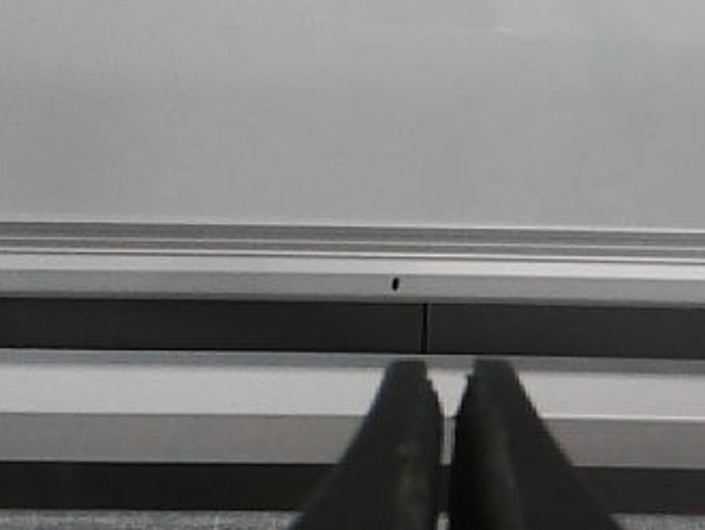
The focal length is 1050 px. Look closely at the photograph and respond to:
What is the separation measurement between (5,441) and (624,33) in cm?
18.1

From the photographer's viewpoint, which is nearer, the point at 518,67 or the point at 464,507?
the point at 464,507

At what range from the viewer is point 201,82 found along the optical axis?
10.30 inches

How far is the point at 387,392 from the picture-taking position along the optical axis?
0.342 feet

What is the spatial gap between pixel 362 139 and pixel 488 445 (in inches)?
7.08

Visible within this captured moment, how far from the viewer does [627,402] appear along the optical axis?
0.260m

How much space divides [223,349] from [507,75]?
99mm

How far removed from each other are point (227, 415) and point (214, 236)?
0.142 feet

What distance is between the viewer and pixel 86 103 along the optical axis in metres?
0.271

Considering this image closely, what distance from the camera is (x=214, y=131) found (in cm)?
27.1

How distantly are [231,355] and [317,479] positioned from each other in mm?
38

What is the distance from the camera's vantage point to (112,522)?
0.290 meters

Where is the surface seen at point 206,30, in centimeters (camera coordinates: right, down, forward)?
(-3.5, -5.6, 25.1)

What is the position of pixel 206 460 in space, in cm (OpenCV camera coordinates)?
(-3.6, 4.8, 27.5)

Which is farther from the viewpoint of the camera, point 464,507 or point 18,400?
point 18,400

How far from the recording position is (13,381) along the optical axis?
0.276 meters

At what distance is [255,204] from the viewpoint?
28.6cm

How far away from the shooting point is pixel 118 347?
277 mm

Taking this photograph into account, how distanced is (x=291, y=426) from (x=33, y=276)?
7.1cm

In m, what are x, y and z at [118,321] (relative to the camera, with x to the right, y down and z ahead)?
(-0.057, 0.013, 0.272)
